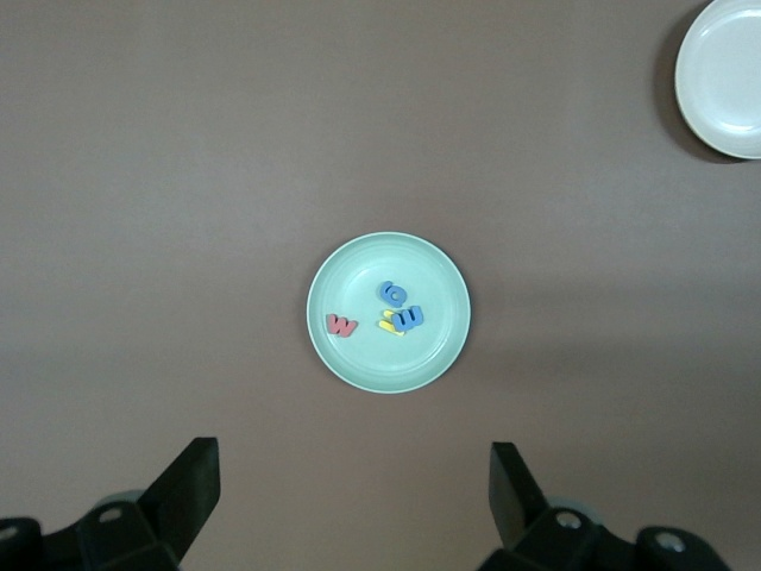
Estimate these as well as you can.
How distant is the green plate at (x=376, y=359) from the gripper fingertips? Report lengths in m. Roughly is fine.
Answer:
approximately 0.43 m
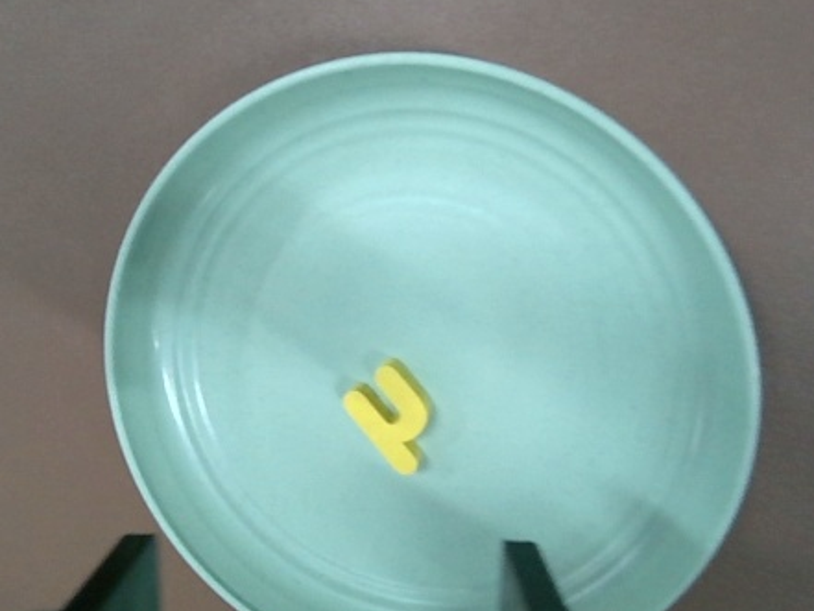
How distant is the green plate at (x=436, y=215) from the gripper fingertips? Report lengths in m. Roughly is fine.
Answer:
approximately 0.11 m
